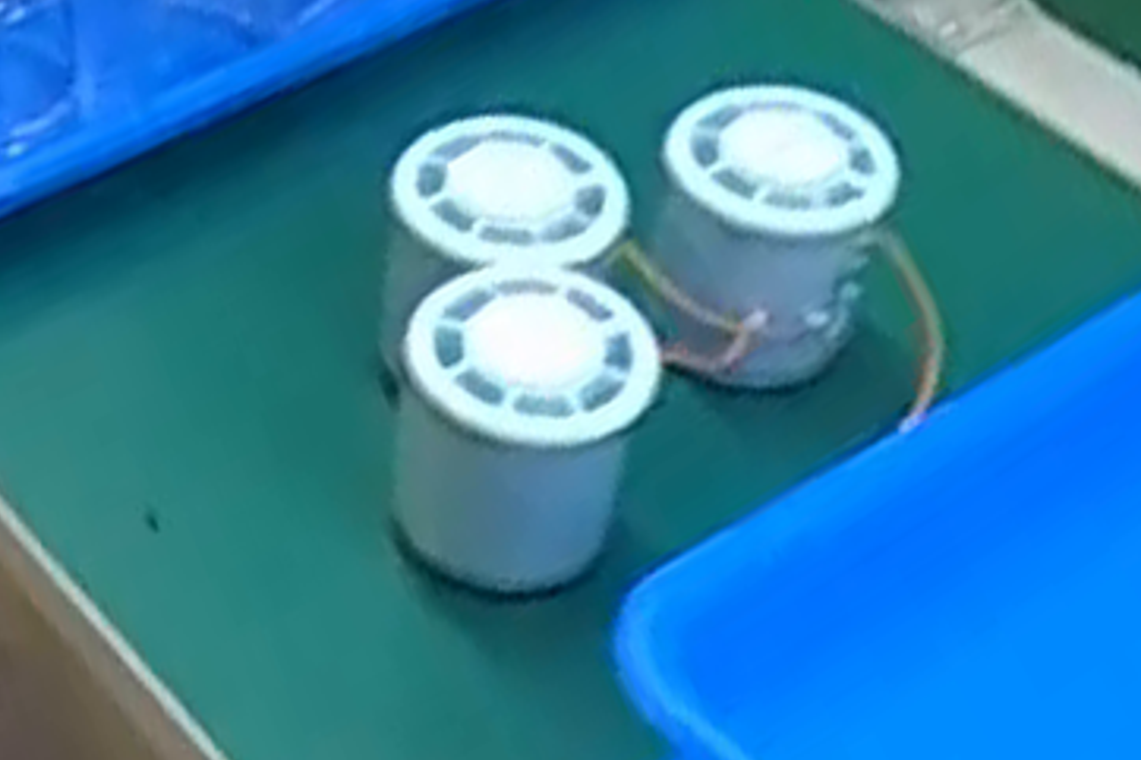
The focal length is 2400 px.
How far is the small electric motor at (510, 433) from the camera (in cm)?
57.0
